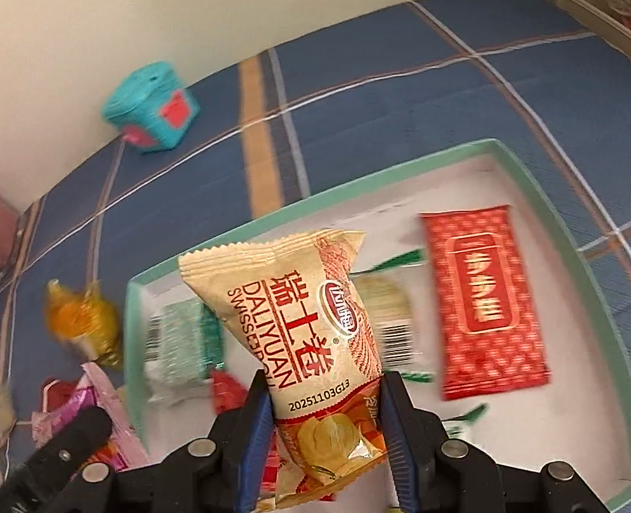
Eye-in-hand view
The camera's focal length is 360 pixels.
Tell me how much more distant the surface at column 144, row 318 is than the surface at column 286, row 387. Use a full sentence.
The difference in camera distance, the surface at column 144, row 318 minus the surface at column 286, row 387, is 150 millimetres.
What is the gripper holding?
A beige packaged Swiss roll
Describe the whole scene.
Several wrapped snacks sit in and around a pale tray on a blue checked surface. A black gripper reaches in from the bottom of the view, and a small turquoise object with red patches stands near the wall at the back.
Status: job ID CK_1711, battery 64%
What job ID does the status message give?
CK_1711
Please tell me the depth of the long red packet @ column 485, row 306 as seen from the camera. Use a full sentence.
The camera sees the long red packet @ column 485, row 306 at a depth of 179 millimetres.
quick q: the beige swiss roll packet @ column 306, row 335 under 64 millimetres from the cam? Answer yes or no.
No.
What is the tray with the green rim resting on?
It is resting on a blue surface with a striped check pattern.
